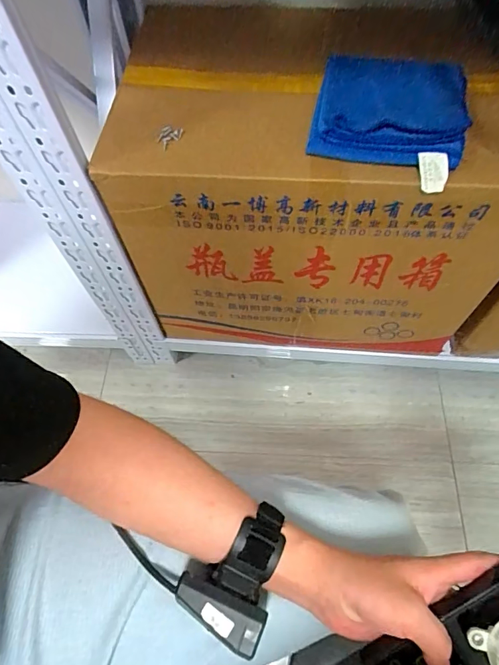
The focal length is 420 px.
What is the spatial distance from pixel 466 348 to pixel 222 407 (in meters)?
0.543

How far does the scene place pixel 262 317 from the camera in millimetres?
784

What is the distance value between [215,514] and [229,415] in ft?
2.222

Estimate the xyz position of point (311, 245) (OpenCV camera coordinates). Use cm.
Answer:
(8.7, -12.3, 59.1)

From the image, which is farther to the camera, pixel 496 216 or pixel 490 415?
pixel 490 415

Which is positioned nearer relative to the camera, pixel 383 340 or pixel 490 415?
pixel 383 340

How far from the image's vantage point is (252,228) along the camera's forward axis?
22.55 inches

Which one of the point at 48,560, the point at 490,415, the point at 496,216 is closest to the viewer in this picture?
the point at 48,560

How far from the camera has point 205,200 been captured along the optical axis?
1.755 feet

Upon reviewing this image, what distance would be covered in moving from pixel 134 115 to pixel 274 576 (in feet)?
1.906

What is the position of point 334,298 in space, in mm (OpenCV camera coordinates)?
(143, -57, 712)

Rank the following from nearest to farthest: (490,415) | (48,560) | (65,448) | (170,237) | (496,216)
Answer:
(65,448), (48,560), (496,216), (170,237), (490,415)

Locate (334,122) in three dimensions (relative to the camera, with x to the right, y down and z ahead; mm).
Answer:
(102, -251, 503)

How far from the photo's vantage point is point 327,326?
31.37 inches

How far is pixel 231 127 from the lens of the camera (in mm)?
530

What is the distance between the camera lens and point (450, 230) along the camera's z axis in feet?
1.783

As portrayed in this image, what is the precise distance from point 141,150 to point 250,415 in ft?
2.093

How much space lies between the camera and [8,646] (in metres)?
0.320

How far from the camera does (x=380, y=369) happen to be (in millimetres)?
1022

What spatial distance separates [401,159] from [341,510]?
38.7 cm

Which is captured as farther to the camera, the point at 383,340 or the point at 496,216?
the point at 383,340

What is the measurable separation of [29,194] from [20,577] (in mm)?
461

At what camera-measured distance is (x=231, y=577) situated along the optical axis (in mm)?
316
